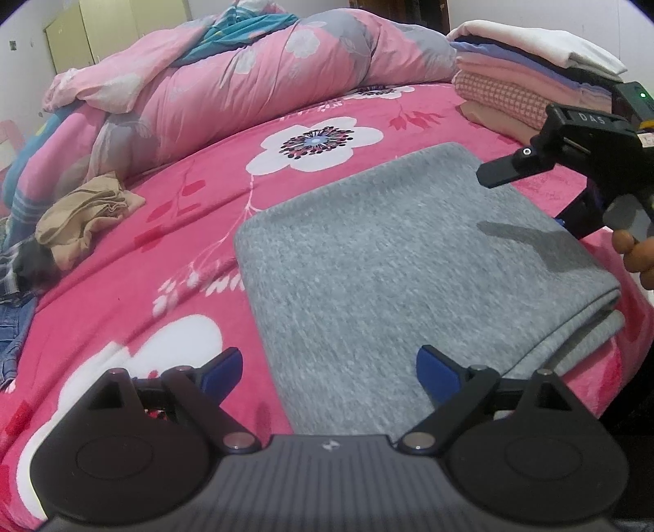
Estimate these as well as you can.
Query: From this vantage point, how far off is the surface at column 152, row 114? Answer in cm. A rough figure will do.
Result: 50
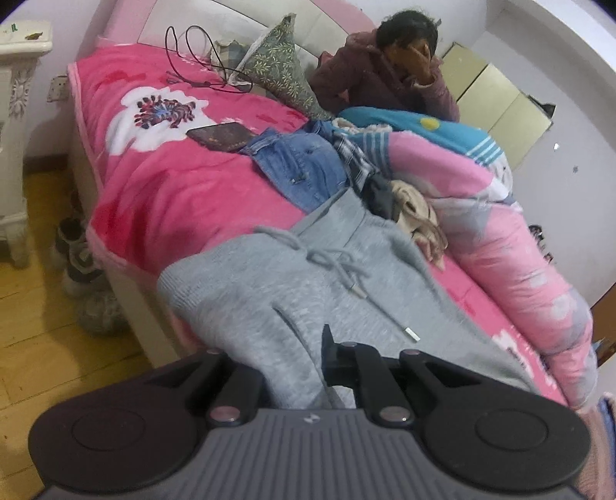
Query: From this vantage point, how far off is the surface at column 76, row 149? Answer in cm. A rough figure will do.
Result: 39
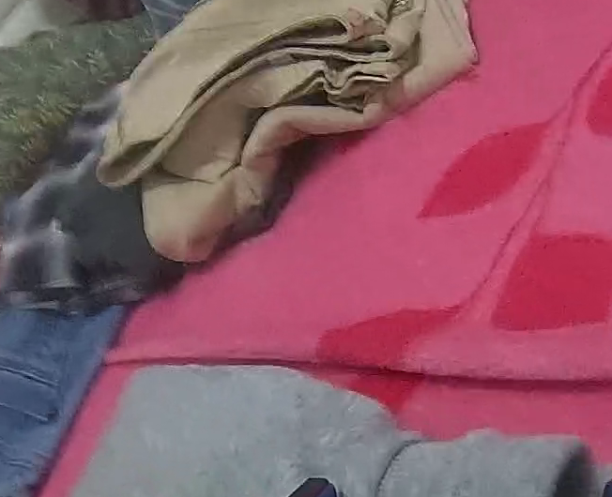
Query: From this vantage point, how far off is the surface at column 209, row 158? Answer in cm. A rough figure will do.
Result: 40
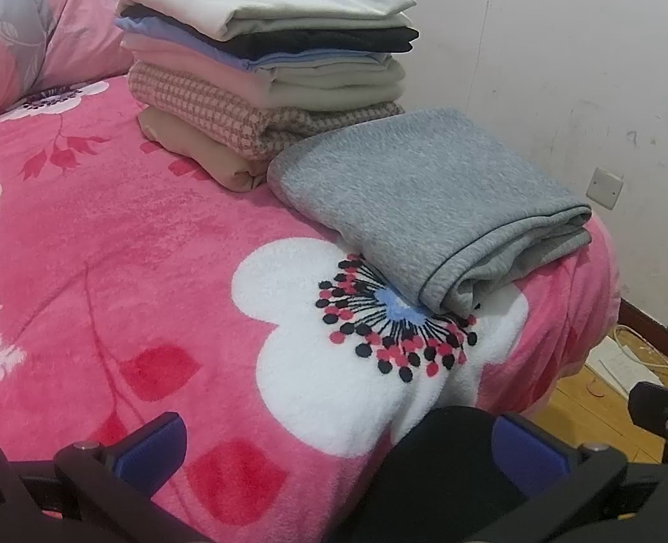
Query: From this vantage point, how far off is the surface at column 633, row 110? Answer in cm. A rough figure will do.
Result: 95
